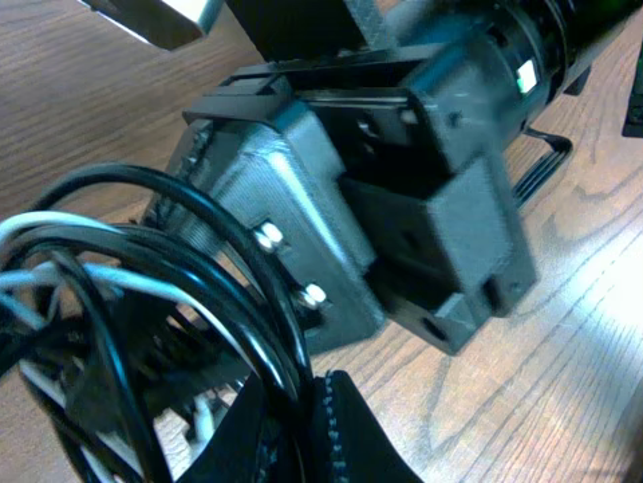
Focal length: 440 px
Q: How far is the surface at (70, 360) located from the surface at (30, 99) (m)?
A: about 0.251 meters
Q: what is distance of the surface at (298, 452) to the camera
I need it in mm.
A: about 80 millimeters
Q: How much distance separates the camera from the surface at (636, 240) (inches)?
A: about 18.5 inches
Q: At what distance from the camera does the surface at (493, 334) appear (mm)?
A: about 367 millimeters
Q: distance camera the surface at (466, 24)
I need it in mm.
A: about 111 millimeters
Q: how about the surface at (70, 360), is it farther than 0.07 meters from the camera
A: yes
